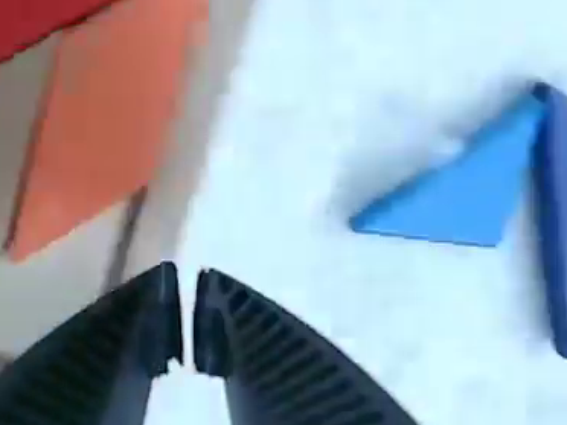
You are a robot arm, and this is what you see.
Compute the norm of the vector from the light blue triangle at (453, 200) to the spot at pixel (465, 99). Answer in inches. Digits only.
0.9
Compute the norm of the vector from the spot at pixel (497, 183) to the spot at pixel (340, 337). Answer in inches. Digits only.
2.0
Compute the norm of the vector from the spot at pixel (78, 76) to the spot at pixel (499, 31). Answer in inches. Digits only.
3.5
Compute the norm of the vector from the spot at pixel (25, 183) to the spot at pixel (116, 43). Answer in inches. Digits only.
1.3
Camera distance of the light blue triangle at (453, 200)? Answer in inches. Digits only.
5.9
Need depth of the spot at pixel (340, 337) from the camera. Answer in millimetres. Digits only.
163
